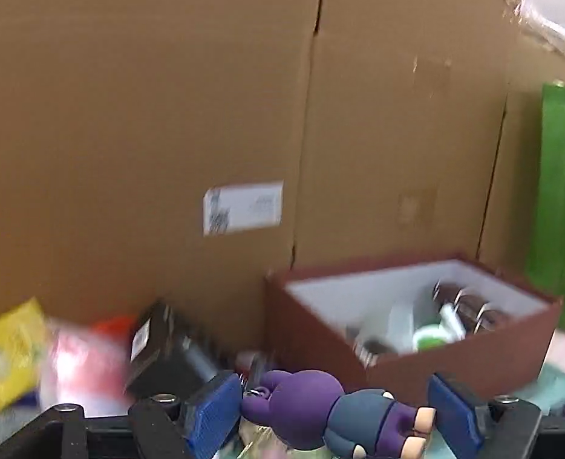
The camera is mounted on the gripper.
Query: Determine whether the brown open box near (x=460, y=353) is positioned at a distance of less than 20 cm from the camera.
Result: No.
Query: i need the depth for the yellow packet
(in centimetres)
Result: About 31.4 cm.
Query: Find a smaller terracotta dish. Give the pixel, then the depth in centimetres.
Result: Smaller terracotta dish not found.
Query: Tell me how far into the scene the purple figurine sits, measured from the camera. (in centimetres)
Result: About 13.0 cm.
